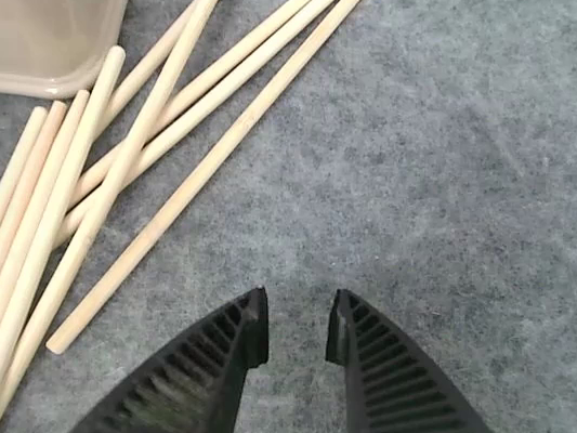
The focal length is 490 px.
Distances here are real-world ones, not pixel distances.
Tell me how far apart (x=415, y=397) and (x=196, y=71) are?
14.5 centimetres

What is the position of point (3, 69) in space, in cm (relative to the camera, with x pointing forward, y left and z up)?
(17.5, 9.9, 5.1)

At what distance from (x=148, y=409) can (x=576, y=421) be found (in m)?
0.136

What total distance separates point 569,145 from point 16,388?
0.208m

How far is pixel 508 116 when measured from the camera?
186mm

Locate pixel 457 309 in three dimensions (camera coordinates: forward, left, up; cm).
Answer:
(16.2, -5.7, -3.1)

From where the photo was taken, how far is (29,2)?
14.4 cm

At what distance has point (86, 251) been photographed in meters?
0.161

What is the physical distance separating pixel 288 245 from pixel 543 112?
0.370 ft

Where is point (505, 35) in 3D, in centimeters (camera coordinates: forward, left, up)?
(19.9, -8.8, 7.4)

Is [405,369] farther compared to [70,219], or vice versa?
[70,219]

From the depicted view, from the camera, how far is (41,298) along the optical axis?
0.505 ft

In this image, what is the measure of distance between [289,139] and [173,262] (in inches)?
2.40

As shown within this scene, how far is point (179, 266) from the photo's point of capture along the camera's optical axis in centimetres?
16.4

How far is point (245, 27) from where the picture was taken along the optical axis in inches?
7.73

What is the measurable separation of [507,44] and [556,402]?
136mm

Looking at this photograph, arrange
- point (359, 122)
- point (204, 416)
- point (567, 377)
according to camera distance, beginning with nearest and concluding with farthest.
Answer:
point (204, 416), point (567, 377), point (359, 122)

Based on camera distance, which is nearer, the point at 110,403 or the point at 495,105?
the point at 110,403

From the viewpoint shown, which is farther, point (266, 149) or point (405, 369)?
point (266, 149)

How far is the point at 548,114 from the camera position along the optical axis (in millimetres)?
187

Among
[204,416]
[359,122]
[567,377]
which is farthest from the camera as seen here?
[359,122]

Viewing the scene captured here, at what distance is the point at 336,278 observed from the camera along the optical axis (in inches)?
6.46

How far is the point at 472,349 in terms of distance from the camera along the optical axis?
0.517ft
